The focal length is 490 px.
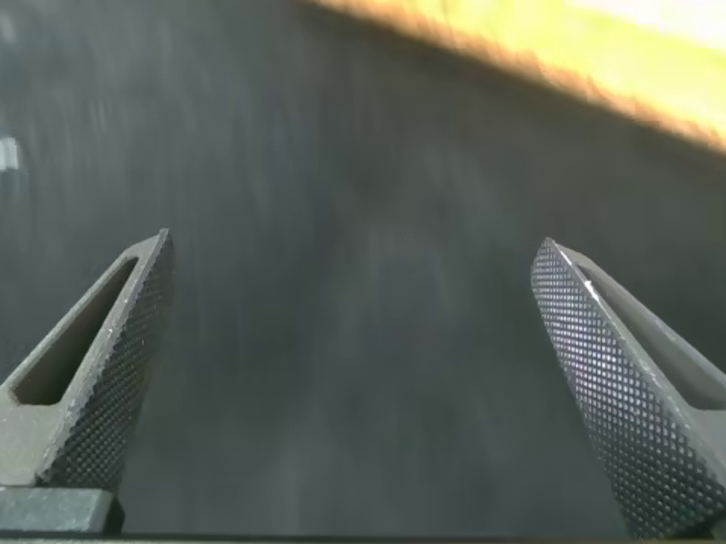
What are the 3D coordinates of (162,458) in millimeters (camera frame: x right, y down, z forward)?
(-111, 104, 261)

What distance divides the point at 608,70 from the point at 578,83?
0.064 ft

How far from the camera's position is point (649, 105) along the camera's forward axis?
0.976 ft

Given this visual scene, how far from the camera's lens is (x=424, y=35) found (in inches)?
12.44

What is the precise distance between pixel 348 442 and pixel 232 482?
0.067 meters

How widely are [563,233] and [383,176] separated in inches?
4.18

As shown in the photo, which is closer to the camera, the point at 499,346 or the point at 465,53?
the point at 499,346

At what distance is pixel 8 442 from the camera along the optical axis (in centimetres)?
6.7

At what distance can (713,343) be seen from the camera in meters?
0.268

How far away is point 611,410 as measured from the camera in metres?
0.097

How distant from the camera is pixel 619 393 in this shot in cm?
9.5

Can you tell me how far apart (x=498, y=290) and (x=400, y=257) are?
2.20 inches

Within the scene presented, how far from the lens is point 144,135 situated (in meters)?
0.305

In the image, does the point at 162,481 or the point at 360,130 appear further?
the point at 360,130

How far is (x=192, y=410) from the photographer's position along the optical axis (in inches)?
10.47

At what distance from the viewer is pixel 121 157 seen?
30.2 cm

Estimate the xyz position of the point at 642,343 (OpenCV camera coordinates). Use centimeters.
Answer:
(5.2, 1.4, 9.7)

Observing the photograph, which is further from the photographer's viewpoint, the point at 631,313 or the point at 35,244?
the point at 35,244

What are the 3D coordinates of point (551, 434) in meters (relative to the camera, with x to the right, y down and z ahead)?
(0.094, 0.082, 0.255)

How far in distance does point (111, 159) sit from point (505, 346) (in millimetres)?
264

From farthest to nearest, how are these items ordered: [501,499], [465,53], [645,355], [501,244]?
[465,53] → [501,244] → [501,499] → [645,355]

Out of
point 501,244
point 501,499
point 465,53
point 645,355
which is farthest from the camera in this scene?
point 465,53

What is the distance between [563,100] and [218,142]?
0.211m
